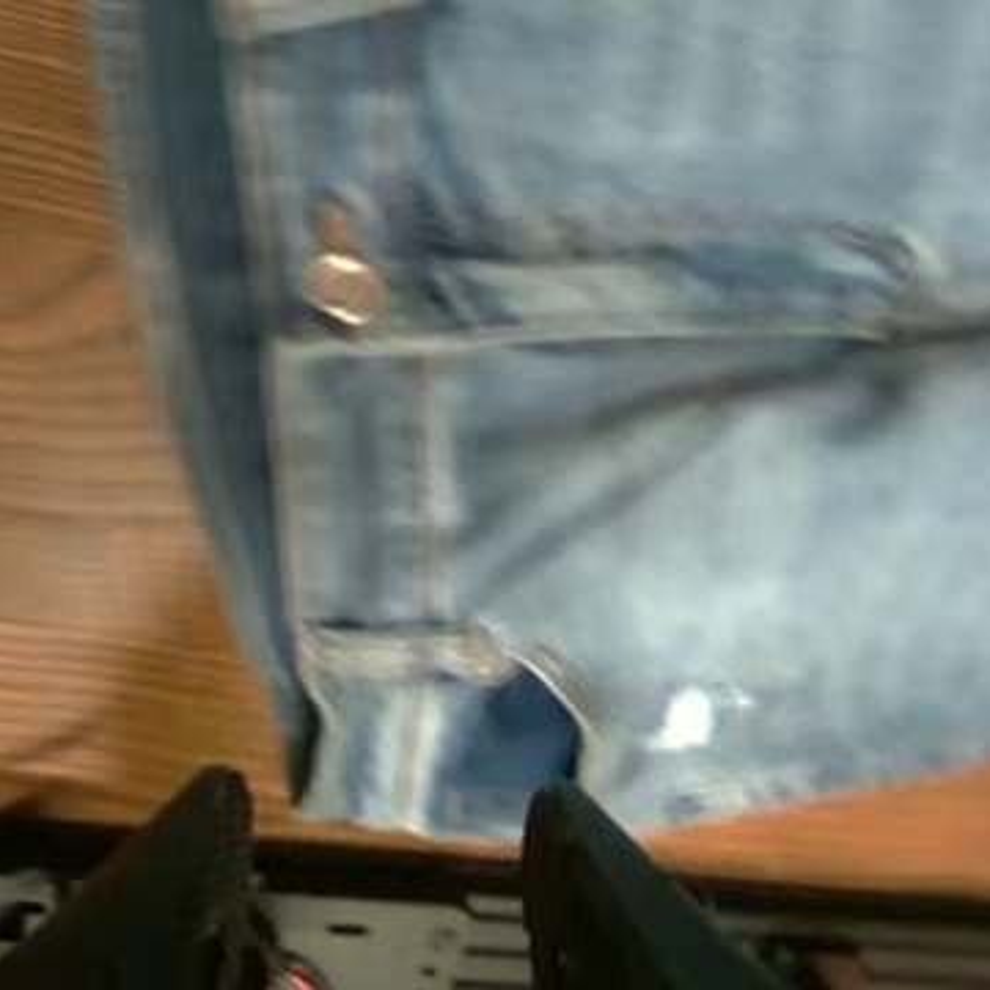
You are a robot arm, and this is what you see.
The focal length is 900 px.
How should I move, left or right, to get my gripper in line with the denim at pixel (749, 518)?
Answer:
Right
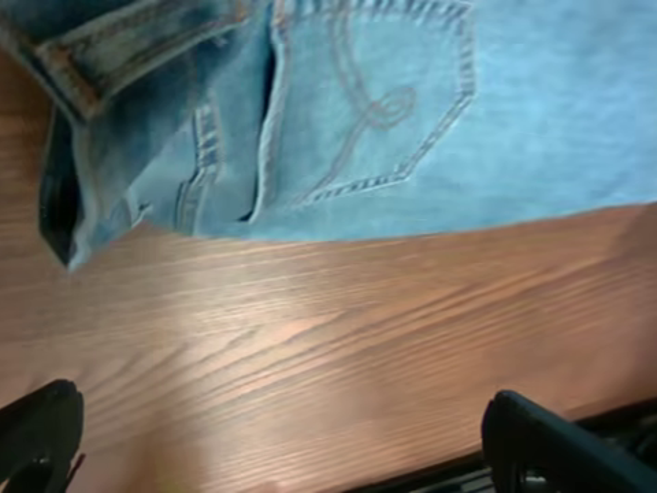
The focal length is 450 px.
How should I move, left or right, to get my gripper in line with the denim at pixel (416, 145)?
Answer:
Right
